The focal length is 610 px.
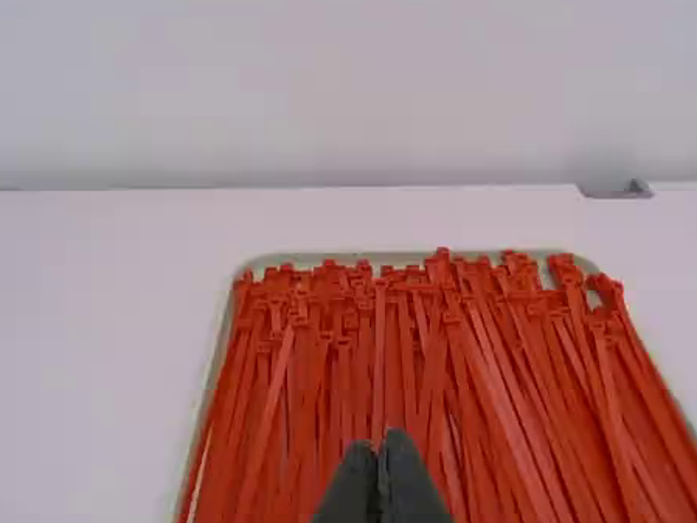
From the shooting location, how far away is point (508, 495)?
0.914 feet

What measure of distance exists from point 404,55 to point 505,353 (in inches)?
11.53

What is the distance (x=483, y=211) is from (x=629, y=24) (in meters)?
0.208

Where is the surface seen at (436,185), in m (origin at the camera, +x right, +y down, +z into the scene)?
(0.088, -0.075, 0.594)

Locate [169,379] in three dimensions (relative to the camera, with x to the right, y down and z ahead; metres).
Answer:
(-0.104, 0.069, 0.362)

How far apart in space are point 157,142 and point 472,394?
38.7 centimetres

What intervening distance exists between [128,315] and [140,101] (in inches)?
8.98

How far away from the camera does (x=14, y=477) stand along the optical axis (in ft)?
1.014

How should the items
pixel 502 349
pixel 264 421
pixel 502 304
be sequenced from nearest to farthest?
1. pixel 264 421
2. pixel 502 349
3. pixel 502 304

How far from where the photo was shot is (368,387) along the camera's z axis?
13.18 inches

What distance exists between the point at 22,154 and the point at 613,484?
0.558 meters

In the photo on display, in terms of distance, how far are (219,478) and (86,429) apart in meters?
0.087

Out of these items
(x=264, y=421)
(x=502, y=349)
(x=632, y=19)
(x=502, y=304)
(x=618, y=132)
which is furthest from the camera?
(x=618, y=132)

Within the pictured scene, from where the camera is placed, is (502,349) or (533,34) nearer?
(502,349)

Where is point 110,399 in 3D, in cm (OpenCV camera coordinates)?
(-13.4, 7.8, 34.9)

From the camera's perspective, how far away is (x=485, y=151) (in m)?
0.575

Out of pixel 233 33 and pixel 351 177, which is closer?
pixel 233 33

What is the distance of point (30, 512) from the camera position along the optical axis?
29.2cm

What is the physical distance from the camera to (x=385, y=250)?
0.473 meters

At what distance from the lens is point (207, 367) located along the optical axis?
367mm

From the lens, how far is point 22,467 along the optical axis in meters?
0.313

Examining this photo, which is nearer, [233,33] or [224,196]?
[233,33]

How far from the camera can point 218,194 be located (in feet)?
1.815
